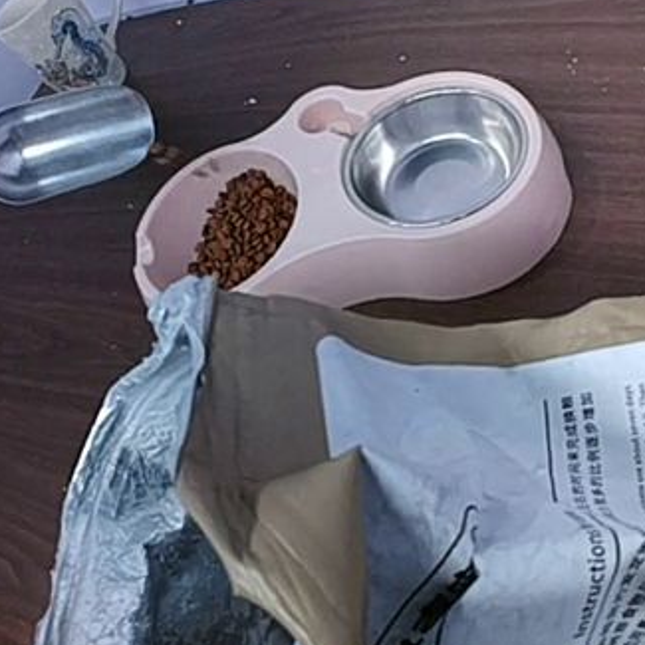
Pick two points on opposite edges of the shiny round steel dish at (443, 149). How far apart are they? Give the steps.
Real size ≈ 11.8 cm
Edges: (351, 199), (516, 117)
Size in the image = √((516 - 351)² + (199 - 117)²) = 184 px
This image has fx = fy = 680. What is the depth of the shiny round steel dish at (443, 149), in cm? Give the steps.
Distance from the camera = focal length · real size / size in the image = 680 · 11.8 / 184 = 43.6 cm
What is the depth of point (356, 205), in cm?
40.9
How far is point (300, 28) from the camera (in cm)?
60.6
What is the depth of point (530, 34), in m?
0.497
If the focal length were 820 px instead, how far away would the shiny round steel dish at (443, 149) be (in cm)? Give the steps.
Distance from the camera = focal length · real size / size in the image = 820 · 11.8 / 184 = 52.6 cm
